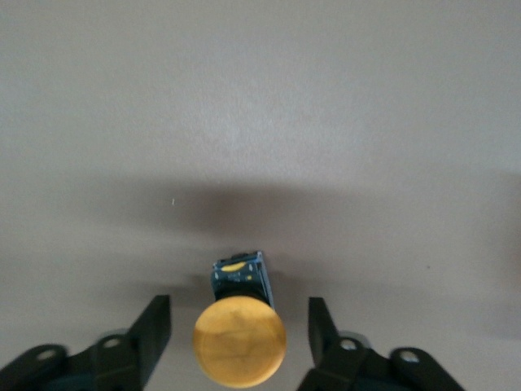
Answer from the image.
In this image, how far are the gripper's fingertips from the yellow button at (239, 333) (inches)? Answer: I'd put it at 1.4 inches.
